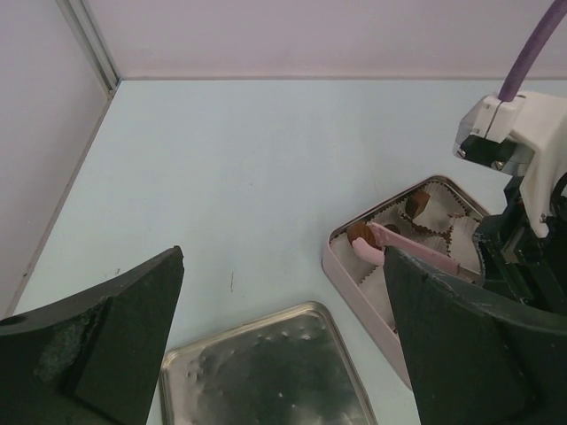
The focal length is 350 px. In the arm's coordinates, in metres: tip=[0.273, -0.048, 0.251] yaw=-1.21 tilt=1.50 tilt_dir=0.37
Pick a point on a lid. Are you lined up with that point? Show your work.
Lid: at (267, 373)
Spot straight below the gripper: (290, 372)
Offset right in the picture: about -0.022 m
Offset up in the picture: about 0.000 m
Picture right, in the arm's axes = (cos(yaw), sin(yaw)) = (cos(-1.21), sin(-1.21)) = (0.353, -0.936)
Picture up, in the arm's axes = (-sin(yaw), cos(yaw)) = (0.936, 0.353)
Move = offset right * picture right + offset up * picture up = -0.022 * (0.353, -0.936) + 0.000 * (0.936, 0.353) = (-0.008, 0.021) m
Target = tip + move = (0.273, -0.048) + (-0.008, 0.021) = (0.265, -0.027) m
Length of the move = sqrt((-0.008)^2 + 0.021^2) = 0.022 m
Lined up (within 0.02 m)? 0.022 >= 0.02, so no
